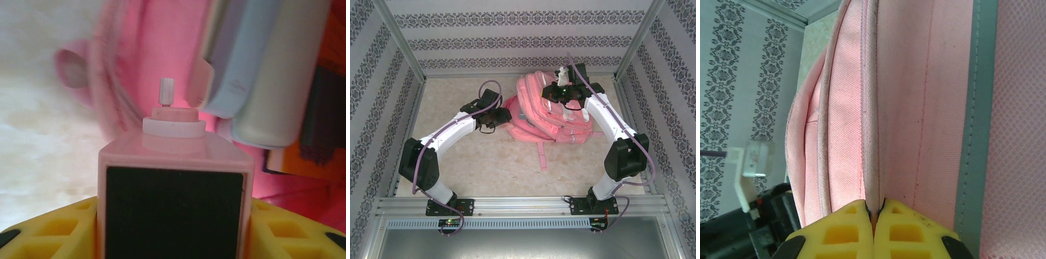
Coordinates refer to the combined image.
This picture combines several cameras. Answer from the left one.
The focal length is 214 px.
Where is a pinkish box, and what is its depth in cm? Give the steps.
Location: (173, 161)
Opposite edges: (98, 168), (254, 168)
Size in the image = 254 - 98 = 156 px
Real size: about 4.8 cm
Depth = focal length * real size / size in the image = 214 * 4.8 / 156 = 6.6 cm
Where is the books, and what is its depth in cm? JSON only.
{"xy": [254, 70], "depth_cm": 19.5}
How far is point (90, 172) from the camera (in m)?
0.203
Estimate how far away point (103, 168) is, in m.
0.066
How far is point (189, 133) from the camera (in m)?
0.082
